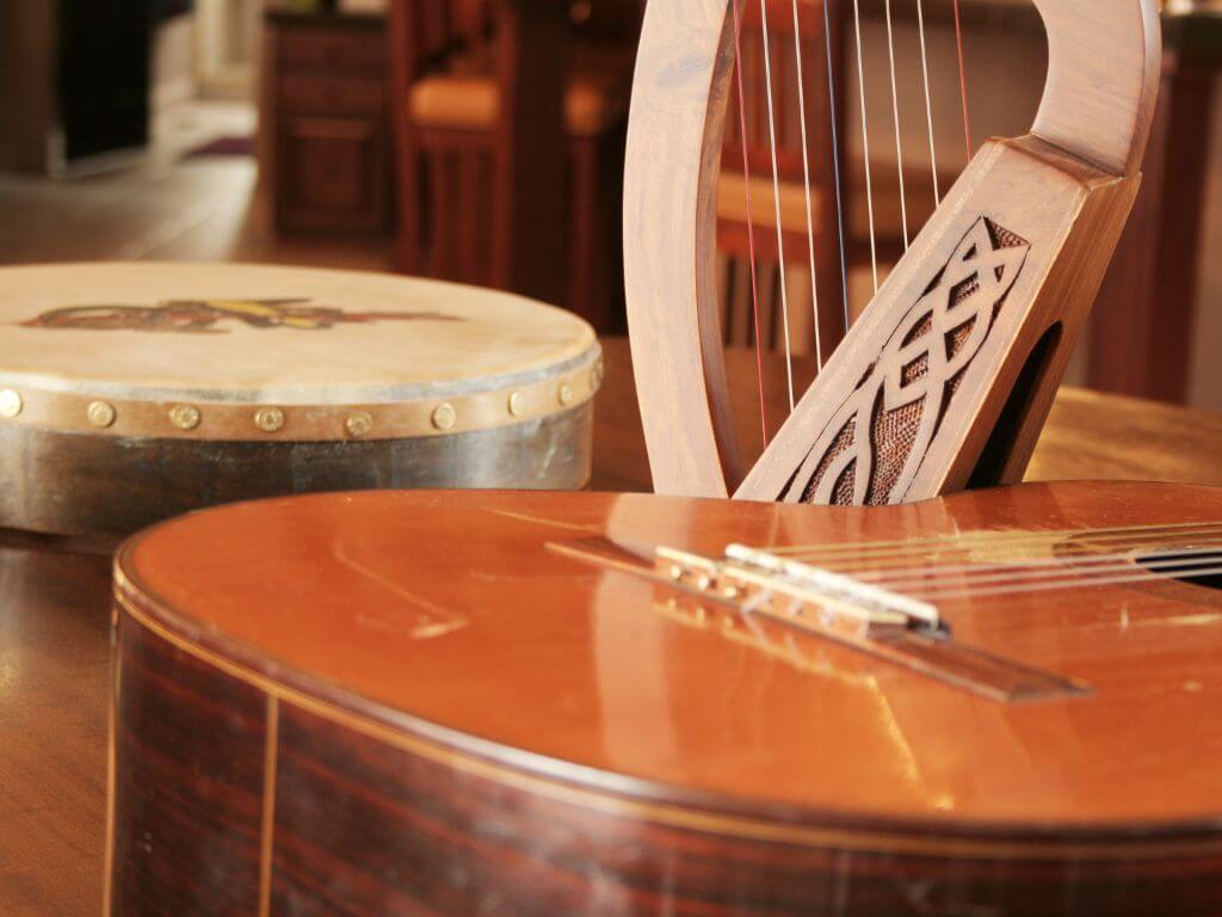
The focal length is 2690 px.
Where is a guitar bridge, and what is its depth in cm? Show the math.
Location: (822, 611)
Opposite edges: (548, 546), (1086, 693)
Size in pixels = √((1086 - 548)² + (693 - 546)²) = 558 px
Physical size ≈ 16.5 cm
Depth = focal length × physical size / size in pixels = 2690 × 16.5 / 558 = 79.5 cm
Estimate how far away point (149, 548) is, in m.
0.825
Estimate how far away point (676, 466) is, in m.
1.062
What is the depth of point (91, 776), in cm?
98.1
